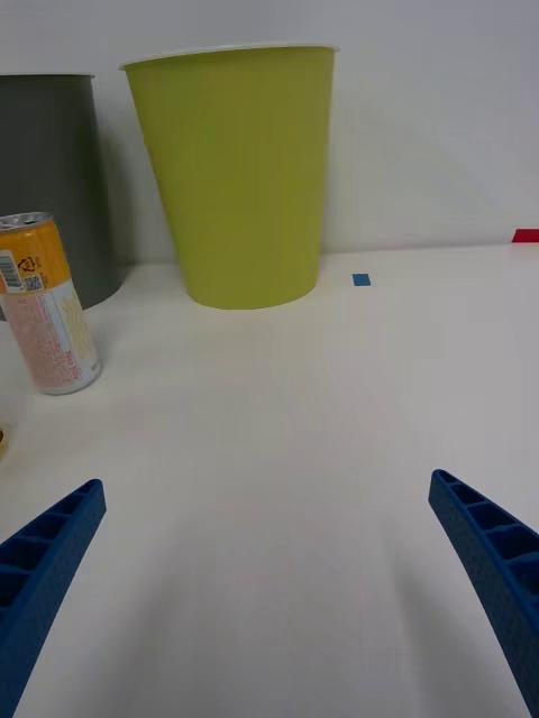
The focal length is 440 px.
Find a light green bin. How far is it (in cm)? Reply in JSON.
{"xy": [240, 174], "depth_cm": 39.2}
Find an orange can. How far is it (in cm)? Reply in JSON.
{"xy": [47, 304], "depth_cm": 31.5}
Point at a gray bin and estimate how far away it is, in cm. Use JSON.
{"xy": [51, 181], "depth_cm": 42.4}
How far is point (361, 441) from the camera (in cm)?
28.6
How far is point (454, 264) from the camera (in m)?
0.54
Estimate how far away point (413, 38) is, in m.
0.48
